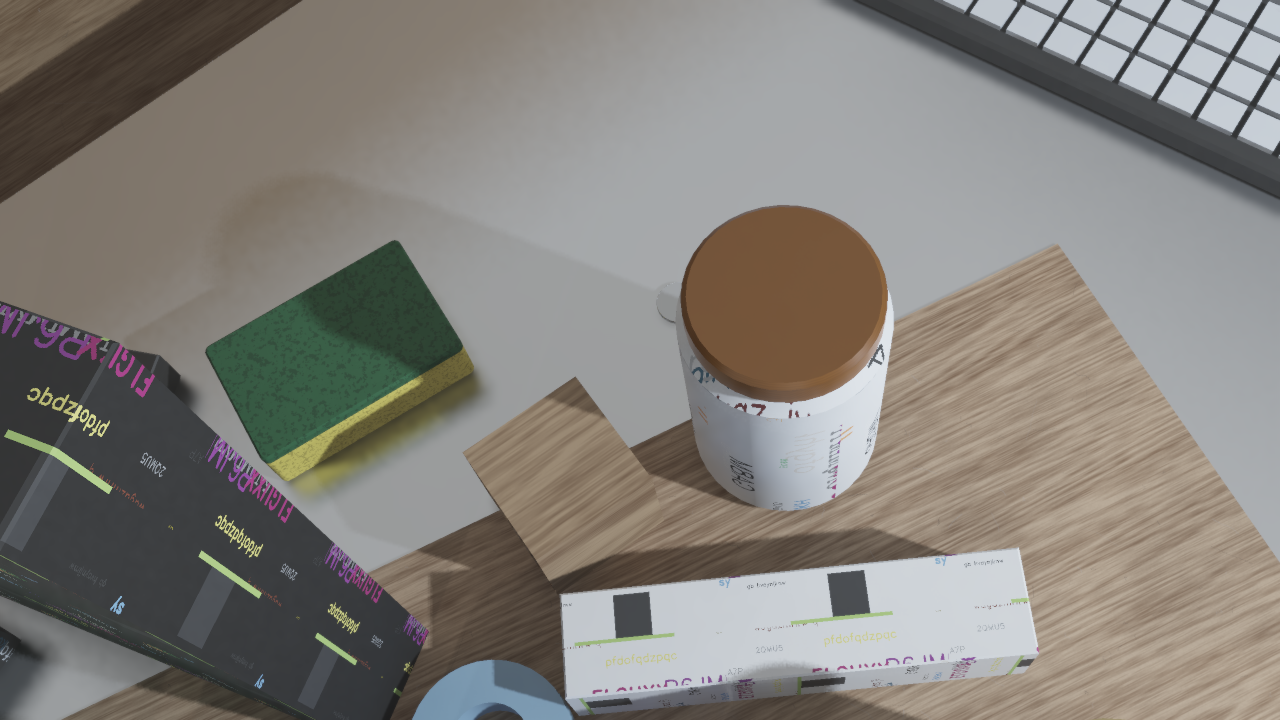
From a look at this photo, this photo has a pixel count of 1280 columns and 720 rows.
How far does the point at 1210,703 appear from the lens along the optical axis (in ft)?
1.76

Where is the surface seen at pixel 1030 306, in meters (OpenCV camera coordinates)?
(0.171, -0.023, 0.611)

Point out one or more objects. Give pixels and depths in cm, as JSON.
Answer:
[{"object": "jar", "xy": [784, 354], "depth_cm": 46.9}, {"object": "box", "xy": [797, 632], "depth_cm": 52.5}]

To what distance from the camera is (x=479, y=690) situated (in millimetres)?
548

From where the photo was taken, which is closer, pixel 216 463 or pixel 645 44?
pixel 216 463

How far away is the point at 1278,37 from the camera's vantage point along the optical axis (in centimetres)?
63.5

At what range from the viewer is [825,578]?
53.2 cm

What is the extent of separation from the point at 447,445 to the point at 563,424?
83 mm

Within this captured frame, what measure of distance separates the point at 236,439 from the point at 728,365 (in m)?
0.26

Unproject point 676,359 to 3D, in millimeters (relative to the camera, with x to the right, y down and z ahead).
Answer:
(16, 0, 619)

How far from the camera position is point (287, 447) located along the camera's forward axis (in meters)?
0.59

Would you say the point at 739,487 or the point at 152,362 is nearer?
the point at 739,487

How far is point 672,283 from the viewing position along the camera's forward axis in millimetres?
632

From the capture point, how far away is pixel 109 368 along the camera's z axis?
0.31m

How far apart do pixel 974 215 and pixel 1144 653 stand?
20.5 centimetres

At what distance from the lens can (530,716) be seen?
542 mm

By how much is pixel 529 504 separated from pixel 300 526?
126 millimetres

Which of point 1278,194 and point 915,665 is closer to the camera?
point 915,665
